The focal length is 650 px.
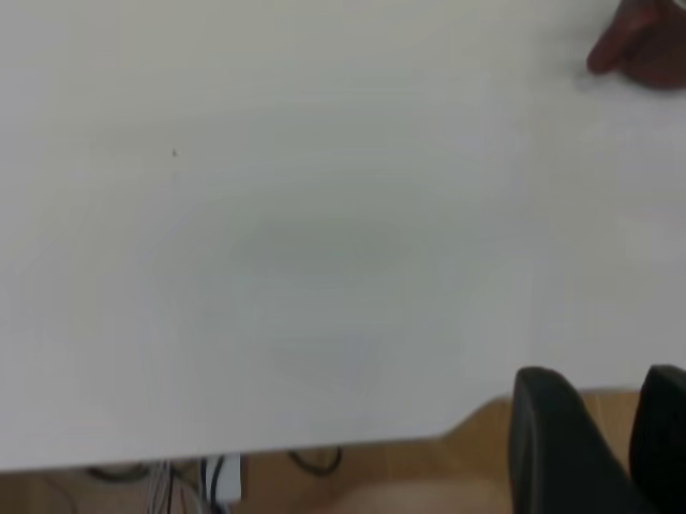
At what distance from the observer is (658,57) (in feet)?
1.671

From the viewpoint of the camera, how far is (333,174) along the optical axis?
20.63 inches

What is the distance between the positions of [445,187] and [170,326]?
235mm

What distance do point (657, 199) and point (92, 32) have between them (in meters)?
0.487

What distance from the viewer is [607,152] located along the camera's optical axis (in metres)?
0.527

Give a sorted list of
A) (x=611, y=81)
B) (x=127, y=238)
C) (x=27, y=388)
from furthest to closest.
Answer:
(x=611, y=81) → (x=127, y=238) → (x=27, y=388)

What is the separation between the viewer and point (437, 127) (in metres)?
0.537

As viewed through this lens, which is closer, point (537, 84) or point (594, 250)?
point (594, 250)

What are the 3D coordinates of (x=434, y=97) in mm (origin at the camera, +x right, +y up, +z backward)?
(70, 139, -547)

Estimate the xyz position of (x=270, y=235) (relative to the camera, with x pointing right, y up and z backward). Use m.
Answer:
(-0.062, 0.023, -0.507)

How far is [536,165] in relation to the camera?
524mm

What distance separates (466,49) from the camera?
0.562 m

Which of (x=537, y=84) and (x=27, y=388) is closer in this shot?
(x=27, y=388)

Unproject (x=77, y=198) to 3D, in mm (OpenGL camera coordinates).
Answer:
(-214, 52, -520)

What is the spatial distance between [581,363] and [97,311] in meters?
0.354

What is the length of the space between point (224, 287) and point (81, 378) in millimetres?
118

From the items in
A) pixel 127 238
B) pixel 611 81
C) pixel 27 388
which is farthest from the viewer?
pixel 611 81

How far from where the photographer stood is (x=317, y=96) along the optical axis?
1.799 feet

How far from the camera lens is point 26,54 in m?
0.566

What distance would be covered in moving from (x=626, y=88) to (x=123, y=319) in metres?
0.440

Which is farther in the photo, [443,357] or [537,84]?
[537,84]

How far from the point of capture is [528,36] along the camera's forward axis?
22.24 inches

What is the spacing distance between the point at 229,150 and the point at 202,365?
17.6cm
